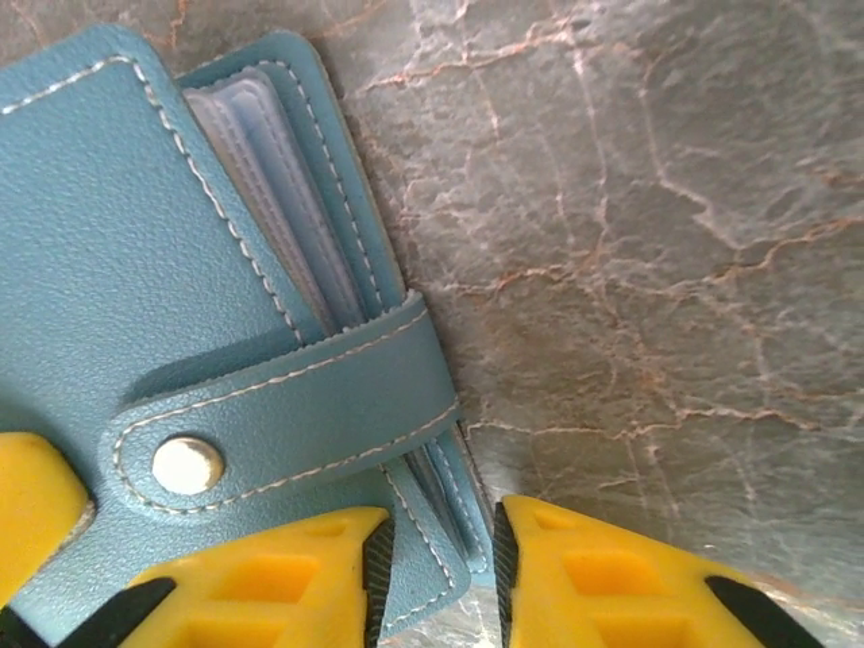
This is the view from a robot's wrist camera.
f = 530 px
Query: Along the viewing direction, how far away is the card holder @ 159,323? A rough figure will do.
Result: approximately 71 millimeters
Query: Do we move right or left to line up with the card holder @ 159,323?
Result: left
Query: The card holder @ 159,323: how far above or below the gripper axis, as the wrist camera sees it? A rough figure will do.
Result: 41 millimeters up
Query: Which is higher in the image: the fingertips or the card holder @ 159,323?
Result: the card holder @ 159,323
